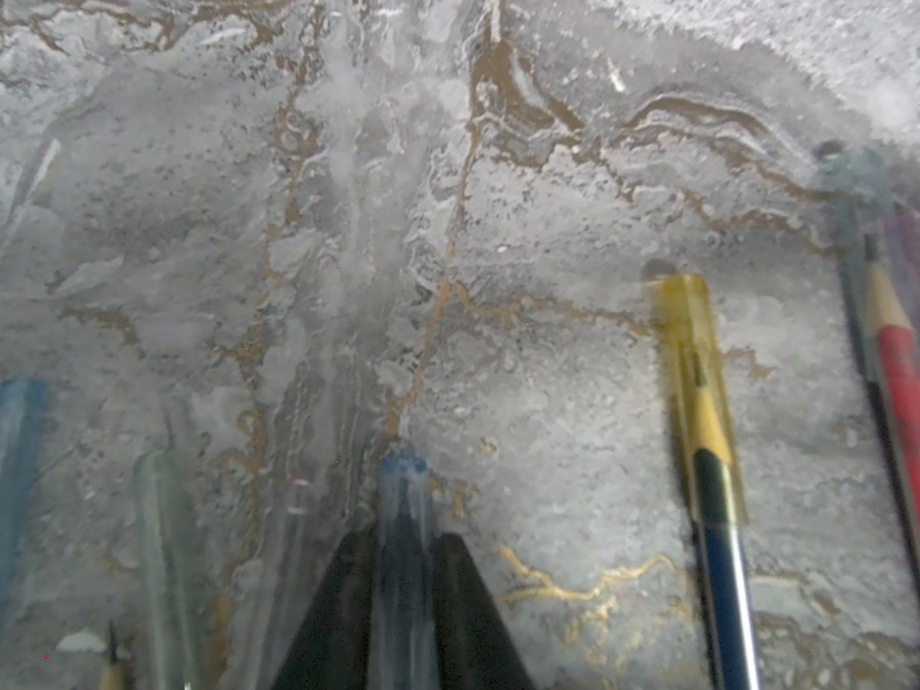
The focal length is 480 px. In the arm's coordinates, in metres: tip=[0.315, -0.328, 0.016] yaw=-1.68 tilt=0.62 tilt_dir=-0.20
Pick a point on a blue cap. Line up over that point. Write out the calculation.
Blue cap: pixel (401, 484)
Spot straight below the gripper: (405, 567)
Gap right in the picture ≈ -0.002 m
Gap up in the picture ≈ 0.015 m
Picture right, in the arm's axes = (cos(yaw), sin(yaw)) = (cos(-1.68), sin(-1.68)) = (-0.109, -0.994)
Picture up, in the arm's axes = (-sin(yaw), cos(yaw)) = (0.994, -0.109)
Move = gap right × picture right + gap up × picture up = -0.002 × (-0.109, -0.994) + 0.015 × (0.994, -0.109) = (0.015, 0.000) m
Goal = tip + move = (0.315, -0.328) + (0.015, 0.000) = (0.330, -0.328) m
Distance to move = √(0.015² + 0.000²) = 0.015 m
Already lined up (within 0.02 m)? 0.015 < 0.02, so yes
